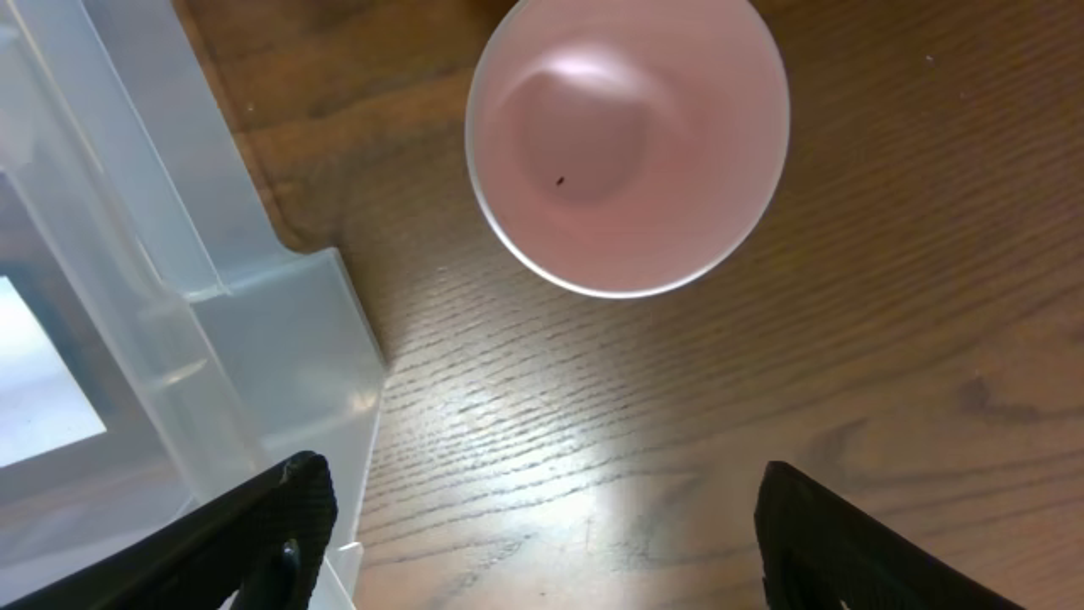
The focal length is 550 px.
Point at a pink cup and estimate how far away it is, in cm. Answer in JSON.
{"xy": [630, 107], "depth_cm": 20.5}
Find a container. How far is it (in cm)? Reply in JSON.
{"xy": [193, 366], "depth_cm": 22.4}
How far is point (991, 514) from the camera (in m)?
0.268
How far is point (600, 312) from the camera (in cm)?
22.8
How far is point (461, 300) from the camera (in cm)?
22.3
